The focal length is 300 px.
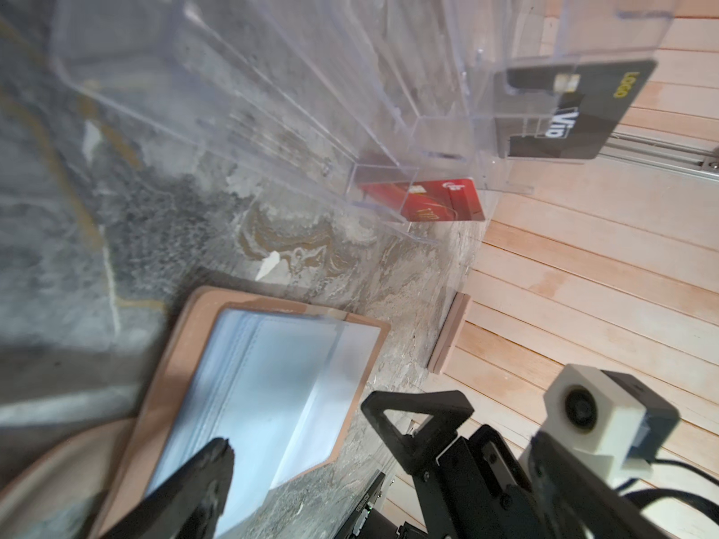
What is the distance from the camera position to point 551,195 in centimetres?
67.8

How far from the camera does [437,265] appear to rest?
368mm

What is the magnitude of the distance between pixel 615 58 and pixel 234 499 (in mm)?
220

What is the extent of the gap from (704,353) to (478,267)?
457 mm

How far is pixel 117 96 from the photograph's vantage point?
0.219ft

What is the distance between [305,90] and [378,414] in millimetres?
169

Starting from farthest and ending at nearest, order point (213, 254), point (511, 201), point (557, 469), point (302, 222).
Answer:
1. point (511, 201)
2. point (302, 222)
3. point (213, 254)
4. point (557, 469)

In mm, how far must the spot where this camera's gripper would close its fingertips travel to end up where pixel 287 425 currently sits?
76

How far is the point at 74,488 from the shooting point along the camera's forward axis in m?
0.085

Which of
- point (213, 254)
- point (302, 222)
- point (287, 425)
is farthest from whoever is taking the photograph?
point (287, 425)

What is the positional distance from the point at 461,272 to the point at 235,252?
511mm

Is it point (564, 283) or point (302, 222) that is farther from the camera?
point (564, 283)

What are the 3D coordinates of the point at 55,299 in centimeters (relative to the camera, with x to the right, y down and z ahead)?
(-6.5, 0.6, 6.9)

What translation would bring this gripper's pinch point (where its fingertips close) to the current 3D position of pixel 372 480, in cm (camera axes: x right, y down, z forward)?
(1.9, 28.3, 41.3)

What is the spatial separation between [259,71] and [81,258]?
0.064 metres

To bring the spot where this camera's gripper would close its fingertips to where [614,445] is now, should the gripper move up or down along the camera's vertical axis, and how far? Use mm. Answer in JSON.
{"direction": "down", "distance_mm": 22}

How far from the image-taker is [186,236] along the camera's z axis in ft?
0.292

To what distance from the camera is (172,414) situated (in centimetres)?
9.7

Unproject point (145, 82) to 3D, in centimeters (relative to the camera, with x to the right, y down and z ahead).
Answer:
(-4.6, -3.8, 7.0)

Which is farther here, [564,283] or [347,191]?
[564,283]

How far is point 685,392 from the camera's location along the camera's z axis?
55.6cm

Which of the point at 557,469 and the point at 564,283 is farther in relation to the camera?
the point at 564,283

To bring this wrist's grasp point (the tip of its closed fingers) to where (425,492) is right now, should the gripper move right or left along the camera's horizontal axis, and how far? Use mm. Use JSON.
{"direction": "right", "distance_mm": 40}

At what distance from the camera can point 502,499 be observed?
6.43 inches

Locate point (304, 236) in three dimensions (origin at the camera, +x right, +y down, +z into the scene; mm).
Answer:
(-23, -13, 133)

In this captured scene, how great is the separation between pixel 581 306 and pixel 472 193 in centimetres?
67.8

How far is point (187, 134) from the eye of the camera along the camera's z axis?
0.080 metres
